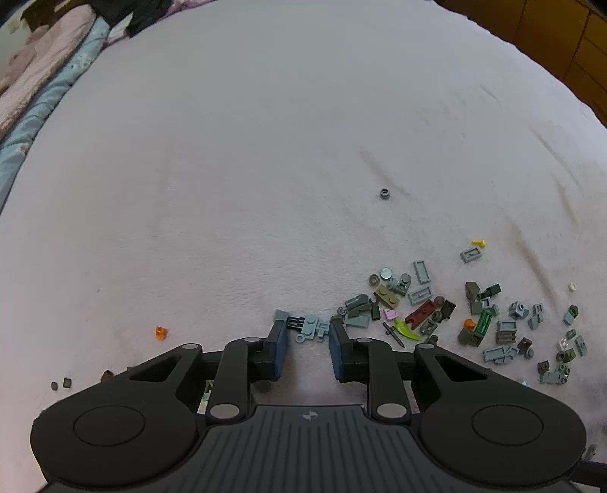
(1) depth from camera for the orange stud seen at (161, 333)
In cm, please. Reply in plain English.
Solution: 14.8 centimetres or so.
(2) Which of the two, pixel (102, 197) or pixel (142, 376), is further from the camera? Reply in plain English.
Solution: Pixel (102, 197) is farther.
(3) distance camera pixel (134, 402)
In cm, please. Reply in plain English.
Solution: Close to 5.3 centimetres.
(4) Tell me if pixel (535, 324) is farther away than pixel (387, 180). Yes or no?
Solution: no
